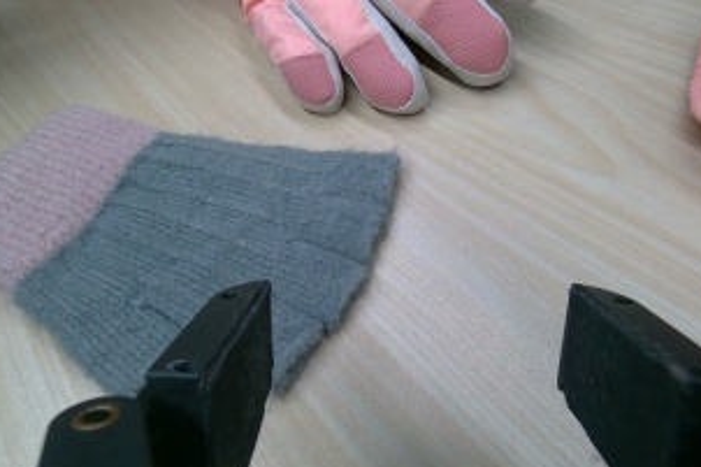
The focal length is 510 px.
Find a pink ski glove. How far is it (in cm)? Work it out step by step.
Location: (319, 36)
Endpoints: (270, 56), (511, 56)
Apparent span = 511 - 270 = 241 px
Physical span ~ 9.8 cm
Depth = focal length * physical span / apparent span = 510 * 9.8 / 241 = 20.7 cm
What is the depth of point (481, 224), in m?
0.172
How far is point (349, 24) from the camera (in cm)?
20.0
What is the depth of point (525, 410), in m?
0.137
